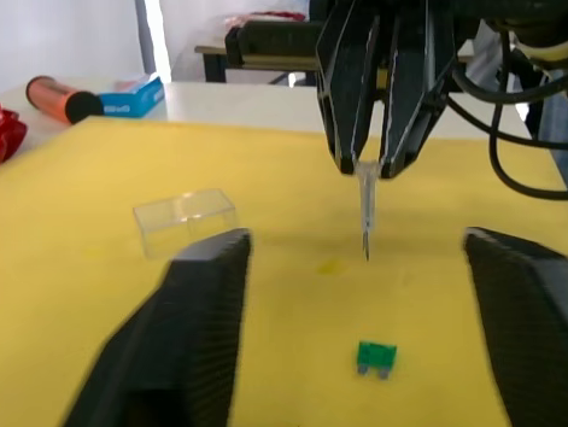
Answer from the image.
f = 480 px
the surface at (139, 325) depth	66 millimeters
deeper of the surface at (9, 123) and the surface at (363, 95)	The surface at (9, 123)
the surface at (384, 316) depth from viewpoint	256 millimeters
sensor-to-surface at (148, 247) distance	324 millimeters
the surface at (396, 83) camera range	115 millimeters
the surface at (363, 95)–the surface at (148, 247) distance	241 millimeters
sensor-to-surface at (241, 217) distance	353 millimeters
